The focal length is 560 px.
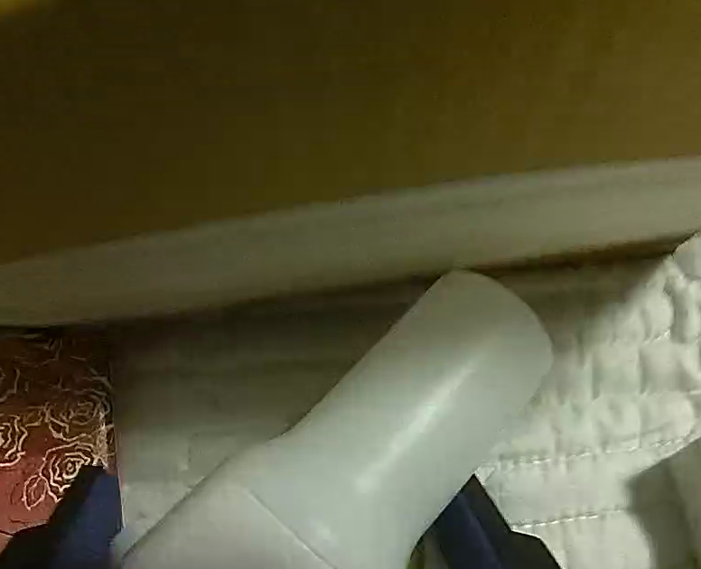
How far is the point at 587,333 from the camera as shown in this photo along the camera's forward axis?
0.431 ft

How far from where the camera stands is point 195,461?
12.5 centimetres

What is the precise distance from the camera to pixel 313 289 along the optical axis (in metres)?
0.128

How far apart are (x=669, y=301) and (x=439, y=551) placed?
8.7 cm

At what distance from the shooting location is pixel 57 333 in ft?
0.435

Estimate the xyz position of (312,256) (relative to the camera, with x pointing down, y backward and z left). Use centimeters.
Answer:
(-0.5, -10.5, 0.7)

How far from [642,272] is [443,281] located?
0.064 metres

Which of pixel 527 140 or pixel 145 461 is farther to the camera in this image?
pixel 145 461

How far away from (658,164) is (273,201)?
0.066 m

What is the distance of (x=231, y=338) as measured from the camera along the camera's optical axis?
13.8cm

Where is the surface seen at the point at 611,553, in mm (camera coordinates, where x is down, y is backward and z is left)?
(57, -105, -60)

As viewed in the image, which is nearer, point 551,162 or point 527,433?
point 551,162

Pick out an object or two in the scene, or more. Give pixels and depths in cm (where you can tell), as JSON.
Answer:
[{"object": "white plastic bottle", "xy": [342, 492], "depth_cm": 9.1}, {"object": "open cardboard box", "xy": [280, 85]}]

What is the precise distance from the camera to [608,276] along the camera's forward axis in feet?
0.449

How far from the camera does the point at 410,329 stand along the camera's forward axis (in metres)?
0.108

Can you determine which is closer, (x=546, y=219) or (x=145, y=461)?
(x=546, y=219)

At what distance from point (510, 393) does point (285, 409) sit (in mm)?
53

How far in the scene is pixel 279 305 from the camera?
136 mm
